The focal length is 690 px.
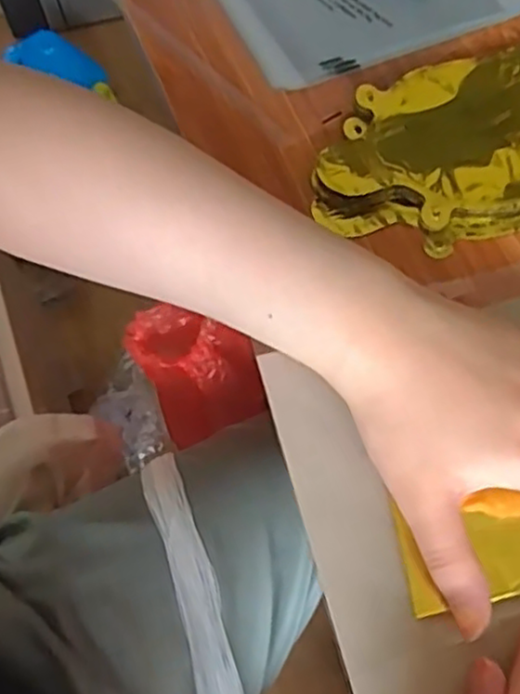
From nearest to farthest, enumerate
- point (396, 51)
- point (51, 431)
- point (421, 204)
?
point (421, 204)
point (396, 51)
point (51, 431)

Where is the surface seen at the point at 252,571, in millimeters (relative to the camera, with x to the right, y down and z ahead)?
(-5, 169, 516)

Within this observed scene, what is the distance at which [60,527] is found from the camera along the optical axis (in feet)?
1.698

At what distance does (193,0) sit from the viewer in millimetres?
464

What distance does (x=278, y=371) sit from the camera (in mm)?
326

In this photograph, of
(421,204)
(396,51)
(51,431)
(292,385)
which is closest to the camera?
(292,385)

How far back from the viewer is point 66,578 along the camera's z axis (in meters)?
0.477

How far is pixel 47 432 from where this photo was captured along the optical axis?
0.647 metres

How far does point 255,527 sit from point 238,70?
321mm

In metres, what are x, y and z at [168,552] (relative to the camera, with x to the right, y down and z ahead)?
(-0.064, 0.147, 0.497)

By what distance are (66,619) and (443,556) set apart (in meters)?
0.297

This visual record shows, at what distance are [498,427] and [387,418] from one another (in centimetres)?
4.4

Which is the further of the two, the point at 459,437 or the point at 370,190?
the point at 370,190

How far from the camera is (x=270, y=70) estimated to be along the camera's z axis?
0.430 metres

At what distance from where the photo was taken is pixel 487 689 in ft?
0.797

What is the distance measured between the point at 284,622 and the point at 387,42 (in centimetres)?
42.3

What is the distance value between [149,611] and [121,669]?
4.1cm

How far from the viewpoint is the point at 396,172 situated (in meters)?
0.376

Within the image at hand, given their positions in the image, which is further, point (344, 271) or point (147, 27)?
point (147, 27)

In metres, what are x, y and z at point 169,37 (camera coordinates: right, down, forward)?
(-0.057, -0.201, 0.459)

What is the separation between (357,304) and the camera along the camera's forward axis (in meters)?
0.276

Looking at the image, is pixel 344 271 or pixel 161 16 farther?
pixel 161 16

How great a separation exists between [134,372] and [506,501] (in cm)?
82.6
